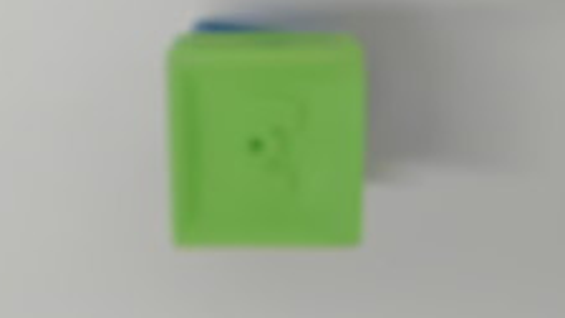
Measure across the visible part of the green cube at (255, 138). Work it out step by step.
Physical span: about 5.3 cm
Edge pixels: (172, 138), (364, 138)
Span in the image = 364 - 172 = 192 px
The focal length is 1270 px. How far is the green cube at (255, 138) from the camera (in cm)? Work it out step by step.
Distance = focal length * physical span / span in the image = 1270 * 5.3 / 192 = 35.1 cm
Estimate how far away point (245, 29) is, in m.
0.446
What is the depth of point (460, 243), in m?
0.469
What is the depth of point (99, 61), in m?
0.452
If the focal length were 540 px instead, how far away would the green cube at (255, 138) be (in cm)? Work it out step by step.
Distance = focal length * physical span / span in the image = 540 * 5.3 / 192 = 14.9 cm
